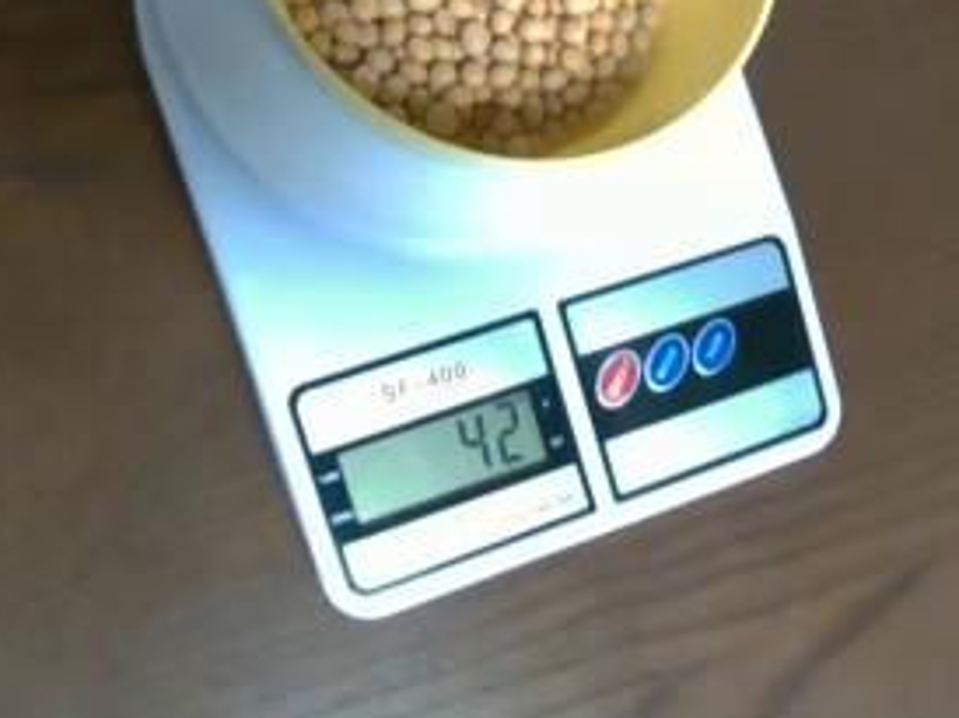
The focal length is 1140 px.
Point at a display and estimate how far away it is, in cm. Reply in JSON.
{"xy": [477, 443], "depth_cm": 29.3}
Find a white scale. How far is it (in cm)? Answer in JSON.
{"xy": [533, 337], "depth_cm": 29.4}
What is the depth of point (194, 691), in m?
0.289
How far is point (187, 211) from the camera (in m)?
0.297
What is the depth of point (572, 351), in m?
0.297
